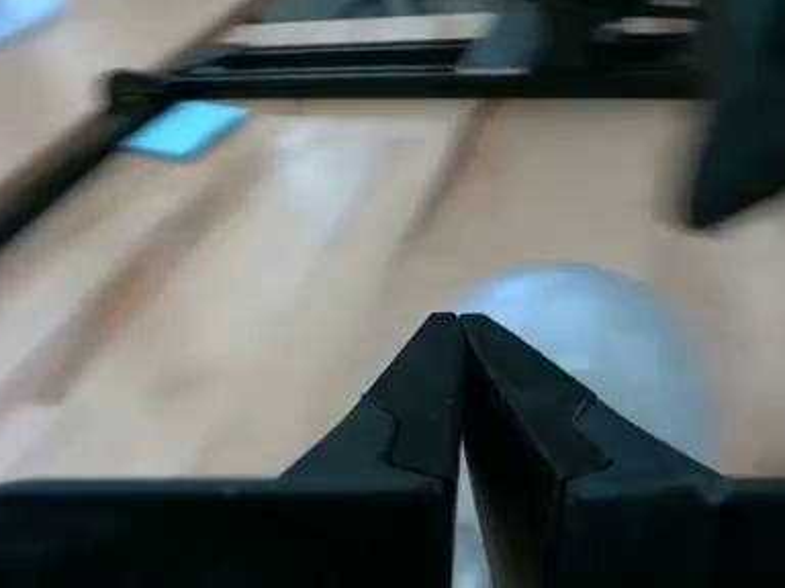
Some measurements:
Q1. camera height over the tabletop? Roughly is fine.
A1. Approximately 24 centimeters

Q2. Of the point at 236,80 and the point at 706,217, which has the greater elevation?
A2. The point at 706,217

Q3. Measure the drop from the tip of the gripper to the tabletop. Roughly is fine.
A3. Approximately 16 centimeters

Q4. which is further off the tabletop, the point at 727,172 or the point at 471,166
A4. The point at 727,172

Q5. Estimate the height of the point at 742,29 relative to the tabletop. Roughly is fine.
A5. Approximately 19 centimeters

